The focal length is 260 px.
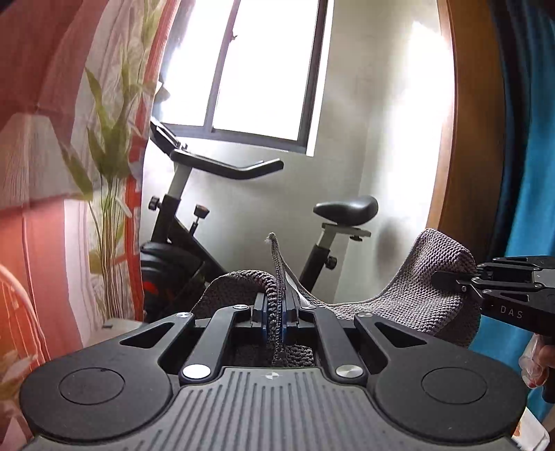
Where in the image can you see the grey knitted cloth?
(409, 298)

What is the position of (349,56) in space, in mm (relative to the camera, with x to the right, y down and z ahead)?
(393, -917, 1065)

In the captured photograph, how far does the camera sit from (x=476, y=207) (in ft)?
2.160

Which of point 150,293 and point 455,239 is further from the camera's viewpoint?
point 150,293

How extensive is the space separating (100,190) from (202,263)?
1.677ft

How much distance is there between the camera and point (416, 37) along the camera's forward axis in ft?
2.424

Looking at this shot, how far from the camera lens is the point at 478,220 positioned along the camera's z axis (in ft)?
2.205

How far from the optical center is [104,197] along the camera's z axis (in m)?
0.488

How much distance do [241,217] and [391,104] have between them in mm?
874

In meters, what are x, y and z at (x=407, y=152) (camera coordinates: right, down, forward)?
(0.512, -0.310, 0.861)

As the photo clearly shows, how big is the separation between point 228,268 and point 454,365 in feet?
4.046

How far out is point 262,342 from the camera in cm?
9.5

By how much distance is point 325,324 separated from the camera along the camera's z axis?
87mm

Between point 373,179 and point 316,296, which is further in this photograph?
point 316,296

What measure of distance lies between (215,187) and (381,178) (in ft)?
2.434

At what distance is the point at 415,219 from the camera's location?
2.593 ft

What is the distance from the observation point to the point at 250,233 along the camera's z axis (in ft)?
4.013

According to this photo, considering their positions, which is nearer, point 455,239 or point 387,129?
point 455,239
